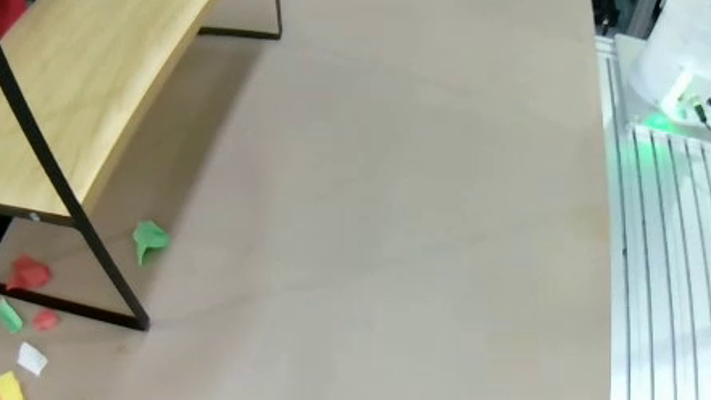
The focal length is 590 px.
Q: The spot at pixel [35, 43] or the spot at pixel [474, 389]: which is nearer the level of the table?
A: The spot at pixel [474, 389]
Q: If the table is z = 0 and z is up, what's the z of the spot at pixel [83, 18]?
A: 0.161 m
